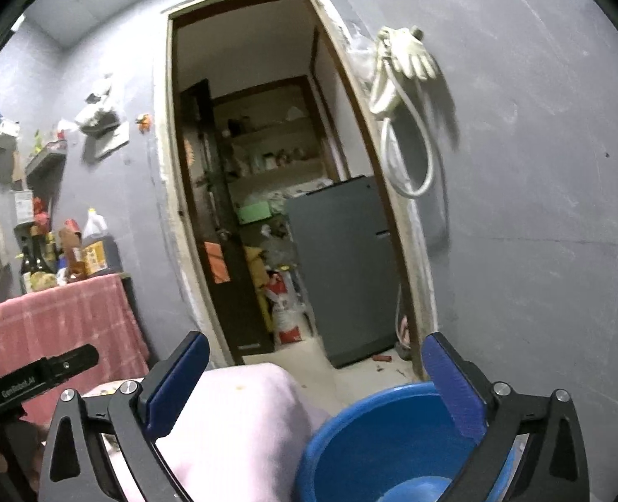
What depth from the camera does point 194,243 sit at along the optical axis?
0.783 metres

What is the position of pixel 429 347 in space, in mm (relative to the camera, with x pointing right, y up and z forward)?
(52, -41, 95)

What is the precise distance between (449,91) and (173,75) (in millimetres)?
1024

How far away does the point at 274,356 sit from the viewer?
152.8 centimetres

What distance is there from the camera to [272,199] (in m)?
1.974

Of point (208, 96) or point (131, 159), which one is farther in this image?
point (208, 96)

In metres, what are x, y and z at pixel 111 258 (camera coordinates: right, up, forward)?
(-0.657, -0.019, 0.660)

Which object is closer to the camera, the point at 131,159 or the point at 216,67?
the point at 131,159

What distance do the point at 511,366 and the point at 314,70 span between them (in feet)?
7.384

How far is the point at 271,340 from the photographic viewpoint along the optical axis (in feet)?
5.301

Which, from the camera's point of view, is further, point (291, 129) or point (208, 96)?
point (291, 129)

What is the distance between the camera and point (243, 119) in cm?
196.1

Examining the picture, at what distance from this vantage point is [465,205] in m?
0.618

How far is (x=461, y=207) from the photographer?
2.090ft

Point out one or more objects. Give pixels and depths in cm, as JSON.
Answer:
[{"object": "open doorway", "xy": [272, 190], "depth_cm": 201.3}, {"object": "blue basin", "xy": [377, 439], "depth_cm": 32.7}, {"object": "pink tabletop", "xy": [240, 422], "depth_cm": 23.7}, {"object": "pale glove", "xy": [409, 54], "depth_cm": 47.3}, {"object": "grey cabinet", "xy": [339, 265], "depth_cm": 113.4}]

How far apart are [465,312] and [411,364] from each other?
1.392 feet

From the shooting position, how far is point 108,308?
0.547 m

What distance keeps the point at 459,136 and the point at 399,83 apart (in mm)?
231
